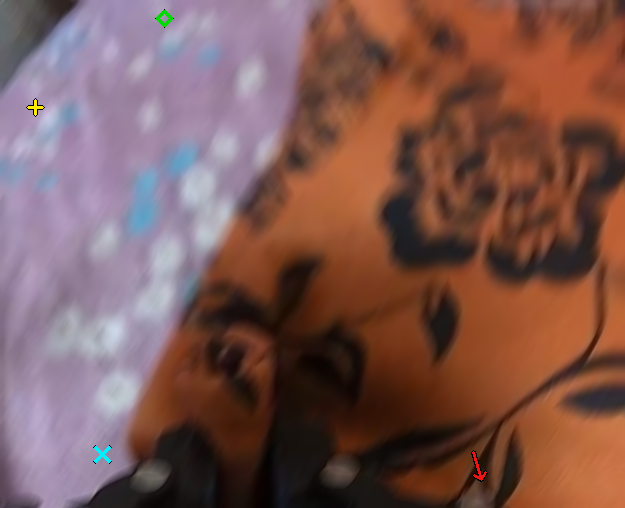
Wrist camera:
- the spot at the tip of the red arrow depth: 0.09 metres.
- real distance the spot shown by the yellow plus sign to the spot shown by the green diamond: 0.17 metres.
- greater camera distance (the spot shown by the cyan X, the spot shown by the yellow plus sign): The spot shown by the yellow plus sign.
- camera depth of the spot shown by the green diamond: 0.38 metres.
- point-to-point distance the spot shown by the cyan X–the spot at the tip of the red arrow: 0.15 metres.
